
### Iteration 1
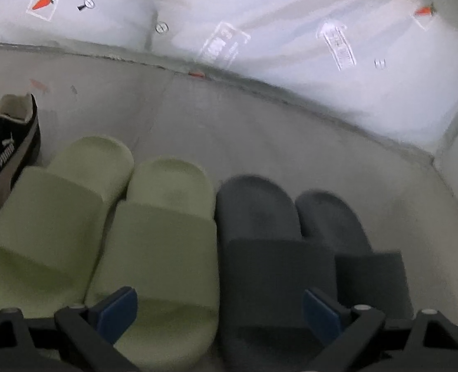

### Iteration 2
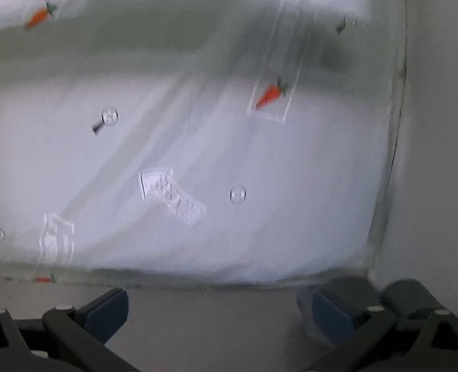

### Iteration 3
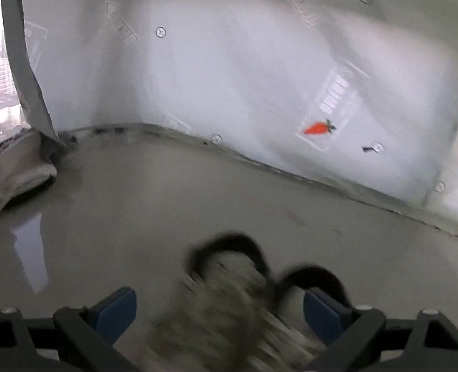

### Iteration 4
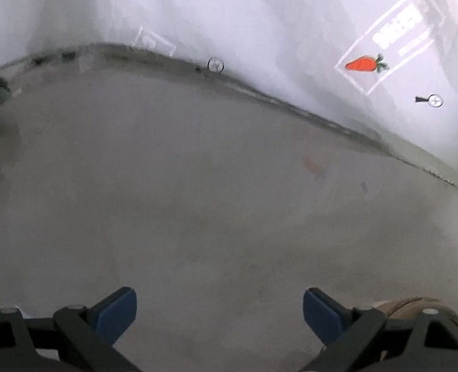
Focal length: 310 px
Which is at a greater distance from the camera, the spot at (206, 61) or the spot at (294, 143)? Of the pair the spot at (206, 61) and the spot at (294, 143), the one farther out is the spot at (206, 61).
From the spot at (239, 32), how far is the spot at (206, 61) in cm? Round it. The distance of the spot at (239, 32) from the spot at (206, 61) is about 8 cm.
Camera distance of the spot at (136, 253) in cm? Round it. The spot at (136, 253) sits 24 cm from the camera.
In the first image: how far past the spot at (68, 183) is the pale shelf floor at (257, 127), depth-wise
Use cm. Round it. The depth gap between the spot at (68, 183) and the farther pale shelf floor at (257, 127) is 35 cm.
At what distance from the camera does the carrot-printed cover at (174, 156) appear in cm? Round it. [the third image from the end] The distance from the camera to the carrot-printed cover at (174, 156) is 54 cm.
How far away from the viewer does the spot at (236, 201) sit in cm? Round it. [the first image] The camera sees the spot at (236, 201) at a depth of 35 cm.
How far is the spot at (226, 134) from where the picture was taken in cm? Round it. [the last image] Measured from the camera, the spot at (226, 134) is 40 cm away.
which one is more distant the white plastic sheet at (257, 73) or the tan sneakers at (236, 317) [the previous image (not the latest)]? From the camera's viewpoint, the farther of the white plastic sheet at (257, 73) and the tan sneakers at (236, 317) is the white plastic sheet.
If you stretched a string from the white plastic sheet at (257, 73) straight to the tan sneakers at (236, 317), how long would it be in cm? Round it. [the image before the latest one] The estimated distance from the tan sneakers at (236, 317) to the white plastic sheet at (257, 73) is 56 cm.
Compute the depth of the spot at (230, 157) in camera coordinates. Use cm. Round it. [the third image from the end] Seen from the camera, the spot at (230, 157) lies at a depth of 55 cm.
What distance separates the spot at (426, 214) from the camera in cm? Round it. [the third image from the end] The estimated depth of the spot at (426, 214) from the camera is 49 cm.
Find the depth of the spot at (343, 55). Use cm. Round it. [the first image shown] In camera coordinates, the spot at (343, 55) has a depth of 66 cm.
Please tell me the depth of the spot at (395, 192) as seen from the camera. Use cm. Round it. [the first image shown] Seen from the camera, the spot at (395, 192) lies at a depth of 59 cm.
